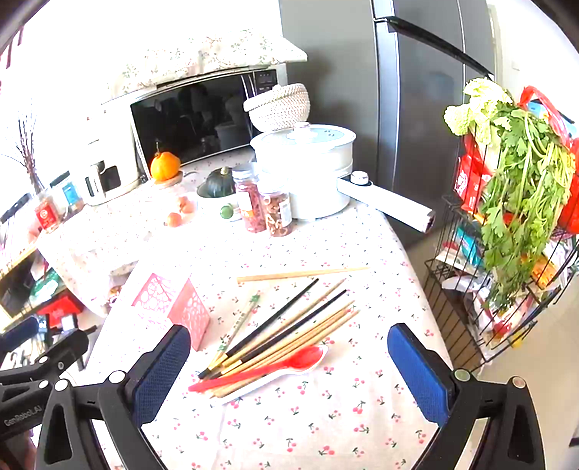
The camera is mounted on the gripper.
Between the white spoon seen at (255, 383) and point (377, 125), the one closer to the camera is the white spoon seen at (255, 383).
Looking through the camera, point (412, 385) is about 7.2 cm away.
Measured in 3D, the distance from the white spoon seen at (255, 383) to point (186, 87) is 70.5 cm.
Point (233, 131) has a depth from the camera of 66.9 cm.
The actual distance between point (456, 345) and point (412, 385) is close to 50.9 cm.
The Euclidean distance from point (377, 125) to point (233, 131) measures 42.4 cm.
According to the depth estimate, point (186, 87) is 52.1 cm from the camera.
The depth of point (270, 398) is 23.7 cm.
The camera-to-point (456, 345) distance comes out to 40.2 cm.
